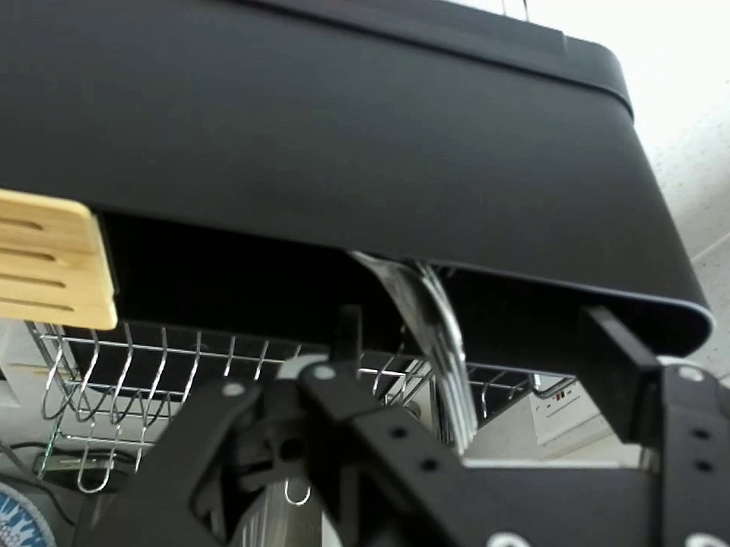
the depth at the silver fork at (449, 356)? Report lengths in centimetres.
around 15.5 centimetres
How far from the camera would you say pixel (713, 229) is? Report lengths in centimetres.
around 45.4 centimetres
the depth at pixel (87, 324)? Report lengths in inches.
around 7.0 inches
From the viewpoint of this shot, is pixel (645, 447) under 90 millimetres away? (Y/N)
N
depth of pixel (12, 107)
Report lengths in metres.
around 0.143 metres
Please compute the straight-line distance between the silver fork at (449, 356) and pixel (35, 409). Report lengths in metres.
around 0.843 metres
